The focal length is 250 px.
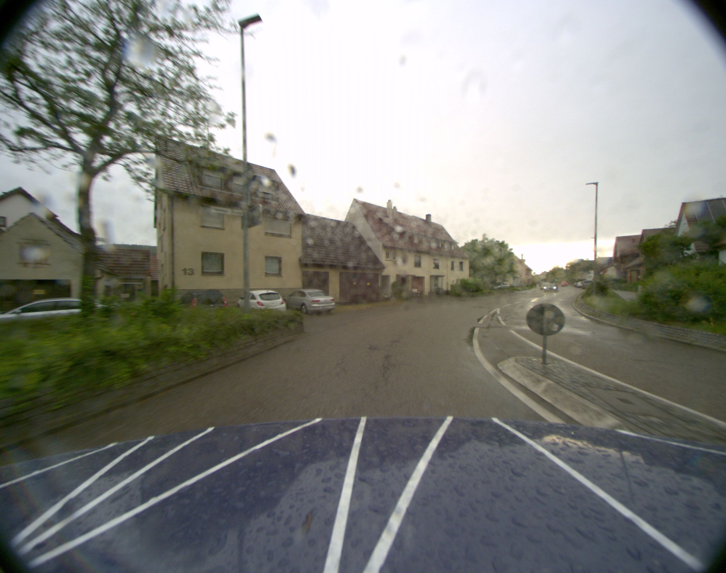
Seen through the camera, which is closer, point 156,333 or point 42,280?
point 156,333

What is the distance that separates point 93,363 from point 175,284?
13.1m

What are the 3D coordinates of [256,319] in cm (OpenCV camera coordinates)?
(-302, 83, 715)

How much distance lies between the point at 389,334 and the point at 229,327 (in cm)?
503

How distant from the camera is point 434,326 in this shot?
10.7 metres

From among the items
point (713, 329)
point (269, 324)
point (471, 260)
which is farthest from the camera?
point (471, 260)

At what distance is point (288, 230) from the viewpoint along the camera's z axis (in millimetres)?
18674

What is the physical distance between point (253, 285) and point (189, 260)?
386 centimetres

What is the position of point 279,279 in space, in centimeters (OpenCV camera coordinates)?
(-608, -68, 1827)

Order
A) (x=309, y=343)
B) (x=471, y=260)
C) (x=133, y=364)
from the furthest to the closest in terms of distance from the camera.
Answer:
(x=471, y=260)
(x=309, y=343)
(x=133, y=364)

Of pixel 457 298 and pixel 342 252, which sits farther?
pixel 457 298

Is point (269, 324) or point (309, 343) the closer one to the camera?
point (269, 324)

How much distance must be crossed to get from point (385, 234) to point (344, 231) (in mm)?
4345

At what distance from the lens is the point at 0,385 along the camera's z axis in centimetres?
274

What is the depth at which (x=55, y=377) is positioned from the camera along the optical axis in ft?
10.1

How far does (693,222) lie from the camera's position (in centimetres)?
1986

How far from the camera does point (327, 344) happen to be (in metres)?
7.24

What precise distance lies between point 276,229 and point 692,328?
20.5m

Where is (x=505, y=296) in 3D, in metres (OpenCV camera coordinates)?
(17.73, 0.94, 32.05)

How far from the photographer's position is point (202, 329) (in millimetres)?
5377

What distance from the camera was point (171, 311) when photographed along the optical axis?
6.40 meters

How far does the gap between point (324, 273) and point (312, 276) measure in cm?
112

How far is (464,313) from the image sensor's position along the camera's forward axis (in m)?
15.4
